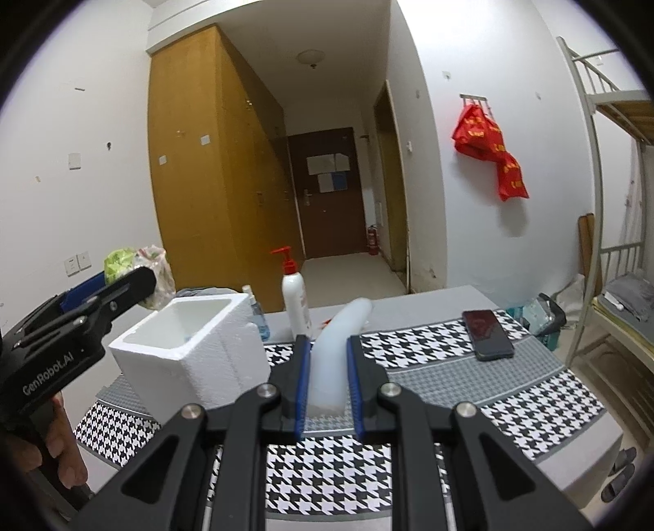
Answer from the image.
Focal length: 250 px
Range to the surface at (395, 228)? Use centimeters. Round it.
283 cm.
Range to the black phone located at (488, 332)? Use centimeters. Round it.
41 cm.
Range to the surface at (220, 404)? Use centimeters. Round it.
26 cm.
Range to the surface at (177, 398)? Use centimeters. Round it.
24 cm.
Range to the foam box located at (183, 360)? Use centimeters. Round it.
22 cm.
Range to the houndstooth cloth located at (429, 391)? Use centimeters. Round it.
33 cm.
